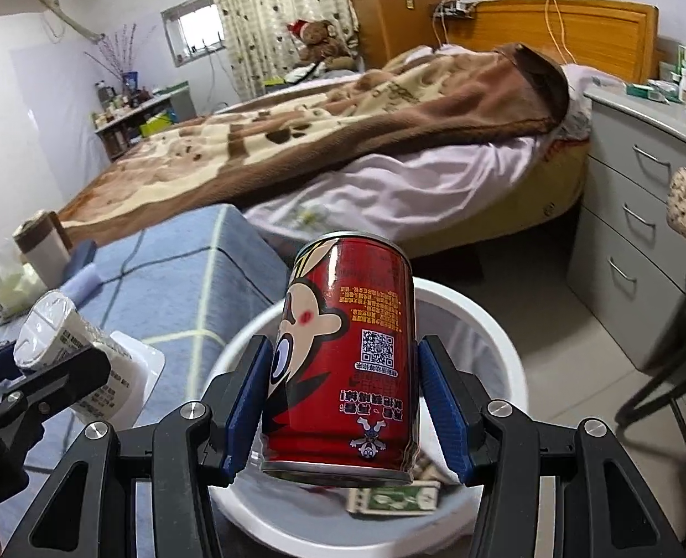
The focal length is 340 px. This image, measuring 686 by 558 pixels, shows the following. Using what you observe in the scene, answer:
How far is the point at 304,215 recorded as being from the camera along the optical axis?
616mm

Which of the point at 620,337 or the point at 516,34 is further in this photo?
the point at 516,34

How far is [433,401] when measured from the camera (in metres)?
0.096

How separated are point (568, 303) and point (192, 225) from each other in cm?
93.6

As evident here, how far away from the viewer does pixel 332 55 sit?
211.7 cm

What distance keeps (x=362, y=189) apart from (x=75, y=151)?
2.234 meters

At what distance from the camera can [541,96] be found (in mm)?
590

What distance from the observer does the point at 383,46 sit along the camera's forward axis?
1.708 meters

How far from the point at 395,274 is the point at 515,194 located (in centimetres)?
67.0

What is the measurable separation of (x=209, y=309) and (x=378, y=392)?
0.971ft

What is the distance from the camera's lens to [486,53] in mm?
729

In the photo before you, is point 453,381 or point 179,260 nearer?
point 453,381

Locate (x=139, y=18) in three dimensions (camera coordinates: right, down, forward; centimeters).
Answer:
(-163.7, -205.1, 174.9)

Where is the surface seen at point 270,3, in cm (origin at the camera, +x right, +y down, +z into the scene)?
(-54.6, -206.3, 190.7)

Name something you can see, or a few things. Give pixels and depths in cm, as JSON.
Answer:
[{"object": "round white plastic bin", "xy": [466, 335], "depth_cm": 26.5}, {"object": "red cartoon-printed drink can", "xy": [343, 357], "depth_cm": 9.3}]

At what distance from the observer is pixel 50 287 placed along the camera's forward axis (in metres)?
0.457

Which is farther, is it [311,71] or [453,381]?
[311,71]

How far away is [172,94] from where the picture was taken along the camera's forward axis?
2.003m
